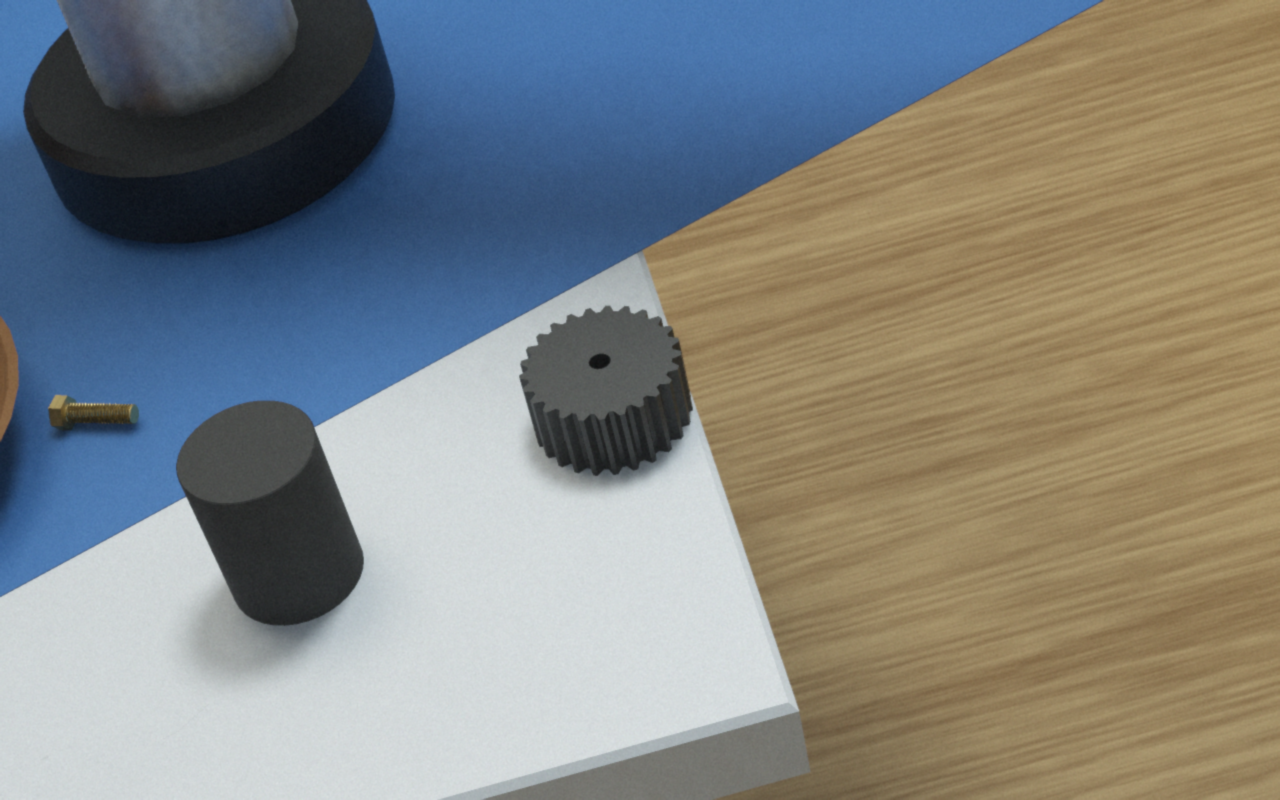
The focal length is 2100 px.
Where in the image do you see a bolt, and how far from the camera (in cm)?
(88, 413), 61.7 cm

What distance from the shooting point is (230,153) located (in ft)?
2.145

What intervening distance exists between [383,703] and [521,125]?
23.5 cm

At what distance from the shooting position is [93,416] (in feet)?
2.027

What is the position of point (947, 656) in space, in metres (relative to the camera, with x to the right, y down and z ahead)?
(0.194, 0.162, 1.323)

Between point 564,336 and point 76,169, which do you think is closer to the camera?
point 564,336

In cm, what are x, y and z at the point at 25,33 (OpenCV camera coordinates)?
(-23.0, -13.7, 78.6)

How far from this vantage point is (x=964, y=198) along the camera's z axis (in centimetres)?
163.2

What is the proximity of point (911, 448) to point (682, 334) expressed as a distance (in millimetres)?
214

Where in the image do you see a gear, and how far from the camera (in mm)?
(606, 390), 567 mm

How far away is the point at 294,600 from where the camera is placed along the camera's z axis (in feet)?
1.798

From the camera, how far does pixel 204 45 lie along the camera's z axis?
65.4 cm

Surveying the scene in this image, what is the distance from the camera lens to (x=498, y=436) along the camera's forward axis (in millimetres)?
592

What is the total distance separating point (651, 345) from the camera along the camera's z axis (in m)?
0.576

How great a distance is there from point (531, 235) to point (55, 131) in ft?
0.523

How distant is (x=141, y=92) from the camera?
2.179 feet

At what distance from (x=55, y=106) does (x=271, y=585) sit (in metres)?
0.223

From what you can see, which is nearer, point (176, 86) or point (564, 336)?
point (564, 336)

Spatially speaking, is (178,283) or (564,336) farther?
(178,283)
